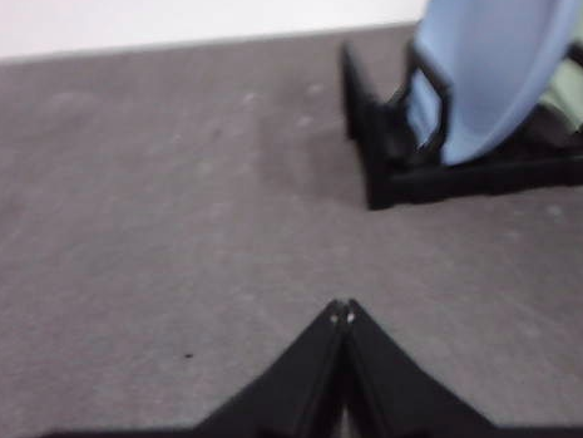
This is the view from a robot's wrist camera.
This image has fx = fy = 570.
depth order the spot at pixel (439, 324) vs the spot at pixel (252, 244) - farther: the spot at pixel (252, 244)
the spot at pixel (470, 88) depth estimate: 39.7cm
camera range to the spot at pixel (47, 117): 54.7cm
the spot at pixel (488, 236) z distance from camera: 33.3cm
